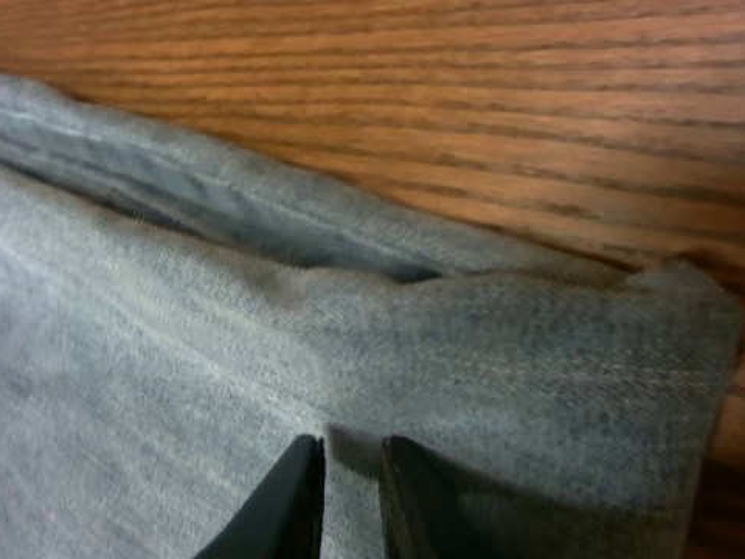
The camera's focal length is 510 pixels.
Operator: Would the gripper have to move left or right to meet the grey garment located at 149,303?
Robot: left
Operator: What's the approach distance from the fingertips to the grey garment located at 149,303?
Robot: ~38 mm
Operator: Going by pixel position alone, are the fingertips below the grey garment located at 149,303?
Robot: yes
